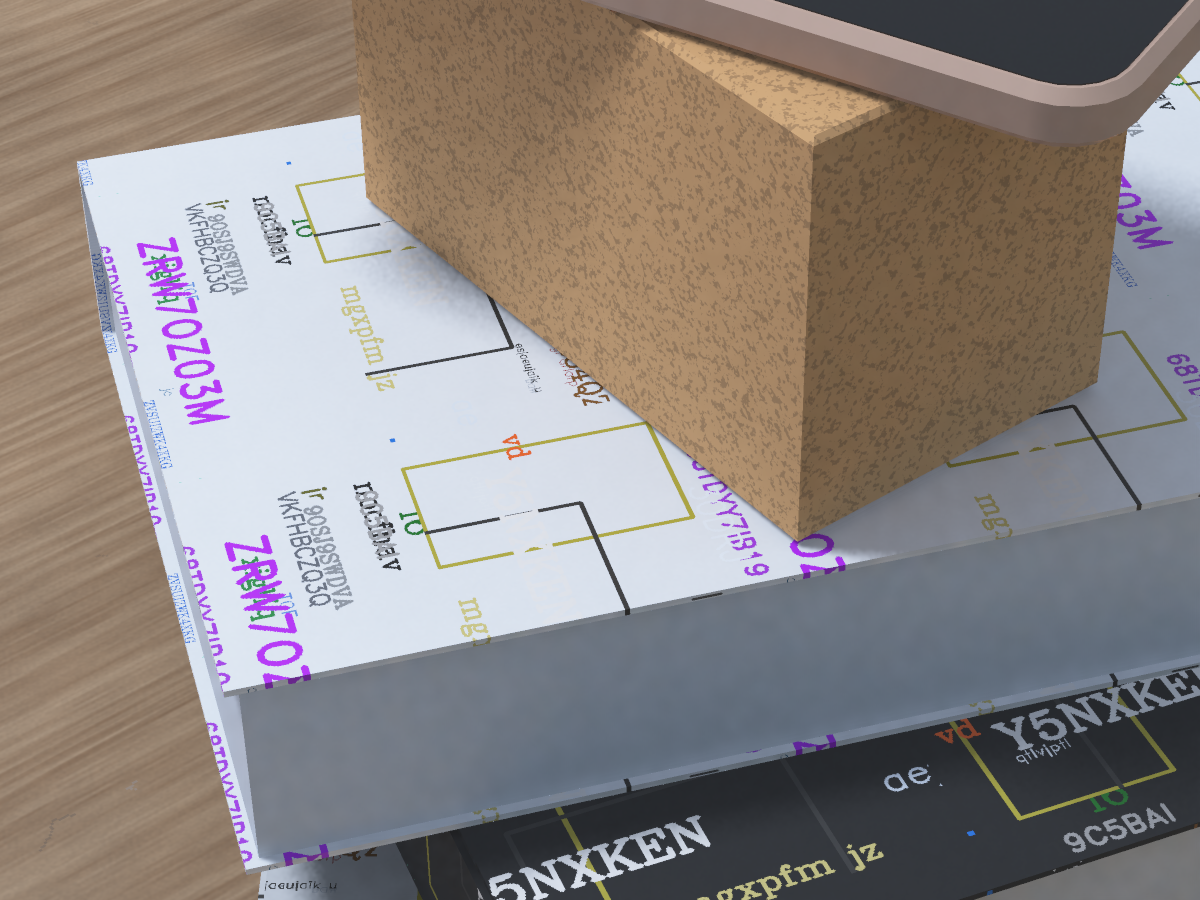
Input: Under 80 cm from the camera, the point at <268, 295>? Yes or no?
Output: Yes.
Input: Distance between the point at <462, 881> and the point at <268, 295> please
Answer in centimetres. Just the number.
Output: 9.2
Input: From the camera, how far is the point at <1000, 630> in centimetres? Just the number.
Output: 40.1
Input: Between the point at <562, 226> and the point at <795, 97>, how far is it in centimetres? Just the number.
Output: 5.7
